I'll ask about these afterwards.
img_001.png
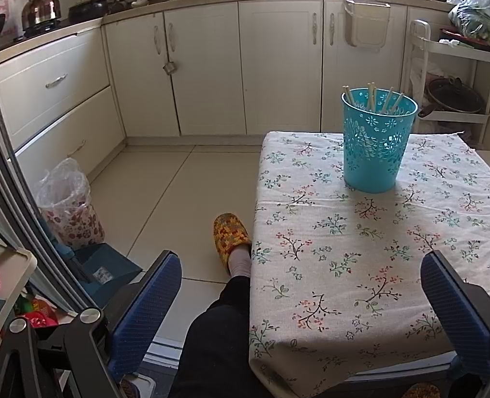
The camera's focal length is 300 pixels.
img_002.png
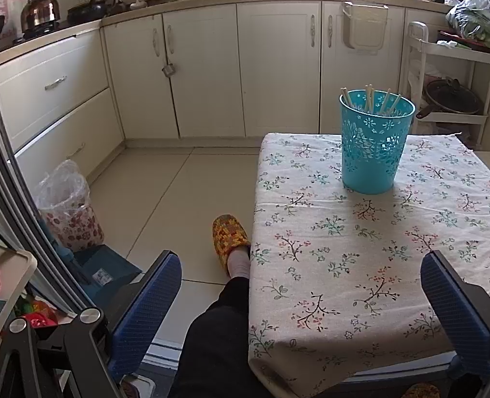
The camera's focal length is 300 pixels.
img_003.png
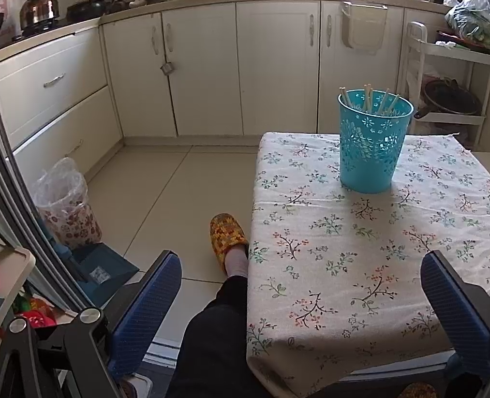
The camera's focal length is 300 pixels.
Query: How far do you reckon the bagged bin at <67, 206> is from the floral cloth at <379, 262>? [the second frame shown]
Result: 96.0 cm.
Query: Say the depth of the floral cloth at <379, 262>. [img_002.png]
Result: 37.8 cm.
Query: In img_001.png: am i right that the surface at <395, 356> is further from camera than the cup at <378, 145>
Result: No.
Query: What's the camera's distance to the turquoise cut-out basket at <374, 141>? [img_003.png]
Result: 43.2 cm.
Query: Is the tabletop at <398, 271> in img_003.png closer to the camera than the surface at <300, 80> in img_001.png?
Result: Yes.
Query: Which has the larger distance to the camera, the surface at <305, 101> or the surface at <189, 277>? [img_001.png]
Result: The surface at <305, 101>.
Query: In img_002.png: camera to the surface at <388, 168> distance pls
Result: 46.3 cm.
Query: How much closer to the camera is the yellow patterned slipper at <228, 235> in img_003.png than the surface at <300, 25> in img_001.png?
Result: 21.8 cm.
